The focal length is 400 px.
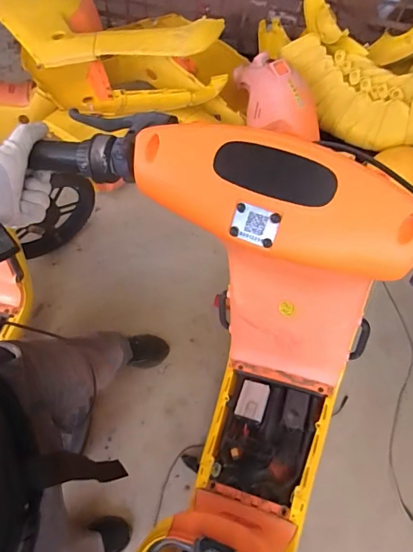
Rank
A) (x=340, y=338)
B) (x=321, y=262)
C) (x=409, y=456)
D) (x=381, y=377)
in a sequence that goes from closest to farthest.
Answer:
(x=321, y=262)
(x=340, y=338)
(x=409, y=456)
(x=381, y=377)

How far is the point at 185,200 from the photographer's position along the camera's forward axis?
0.430 m

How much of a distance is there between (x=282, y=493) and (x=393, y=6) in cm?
175.3

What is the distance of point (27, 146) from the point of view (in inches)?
18.75

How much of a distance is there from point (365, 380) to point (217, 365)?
54.2 centimetres

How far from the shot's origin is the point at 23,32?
4.615 ft

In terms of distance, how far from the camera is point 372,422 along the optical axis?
1390mm

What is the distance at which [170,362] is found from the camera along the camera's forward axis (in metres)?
1.379

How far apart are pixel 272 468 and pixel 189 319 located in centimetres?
58.2

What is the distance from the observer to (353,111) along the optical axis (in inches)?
56.86

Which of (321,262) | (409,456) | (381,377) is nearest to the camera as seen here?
(321,262)

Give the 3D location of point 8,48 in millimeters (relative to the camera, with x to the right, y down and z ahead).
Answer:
(-1034, -1184, 2101)

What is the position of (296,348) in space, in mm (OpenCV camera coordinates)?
(228, 185, 1029)

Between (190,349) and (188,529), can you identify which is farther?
(190,349)

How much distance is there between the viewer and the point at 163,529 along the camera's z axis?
65.1cm

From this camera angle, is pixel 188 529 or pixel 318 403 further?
pixel 318 403

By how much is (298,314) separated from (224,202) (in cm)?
61.5

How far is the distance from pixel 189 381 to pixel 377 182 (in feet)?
3.593

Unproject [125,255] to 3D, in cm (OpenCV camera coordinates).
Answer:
(-31.3, -7.8, 154.0)

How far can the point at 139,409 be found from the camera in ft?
4.267

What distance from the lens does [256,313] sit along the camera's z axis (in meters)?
1.009

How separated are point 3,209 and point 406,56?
163.4 centimetres

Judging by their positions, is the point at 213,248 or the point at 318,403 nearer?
the point at 318,403
